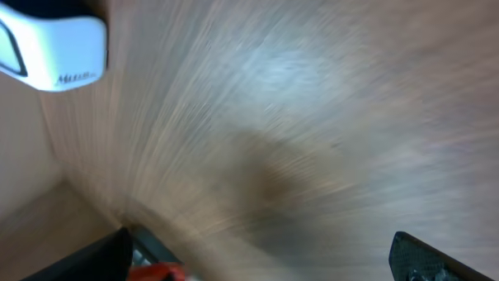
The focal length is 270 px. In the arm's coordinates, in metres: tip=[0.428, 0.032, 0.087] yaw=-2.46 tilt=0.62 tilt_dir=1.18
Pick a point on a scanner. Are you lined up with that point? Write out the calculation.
Scanner: pixel (49, 50)
Spot straight below the gripper: (349, 114)
Offset right in the picture ≈ -0.232 m
Offset up in the picture ≈ 0.008 m
Picture right, in the arm's axes = (cos(yaw), sin(yaw)) = (cos(-2.46), sin(-2.46)) = (-0.777, -0.630)
Picture up, in the arm's axes = (-sin(yaw), cos(yaw)) = (0.630, -0.777)
Move = offset right × picture right + offset up × picture up = -0.232 × (-0.777, -0.630) + 0.008 × (0.630, -0.777) = (0.185, 0.140) m
Goal = tip + move = (0.428, 0.032) + (0.185, 0.140) = (0.613, 0.172) m
Length of the move = √(0.185² + 0.140²) = 0.232 m
Lined up (within 0.02 m)? 0.232 ≥ 0.02, so no
